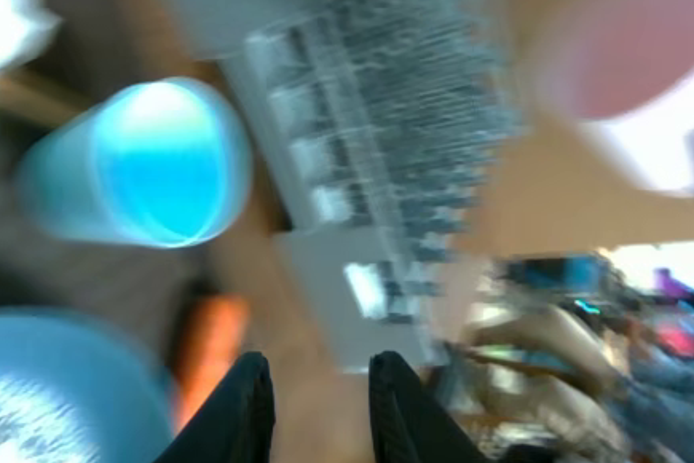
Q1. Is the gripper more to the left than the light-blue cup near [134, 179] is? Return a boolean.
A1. False

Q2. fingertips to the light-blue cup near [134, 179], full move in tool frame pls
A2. Left 10.3 cm / down 4.6 cm / forward 18.9 cm

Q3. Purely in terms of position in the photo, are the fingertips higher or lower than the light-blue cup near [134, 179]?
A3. Lower

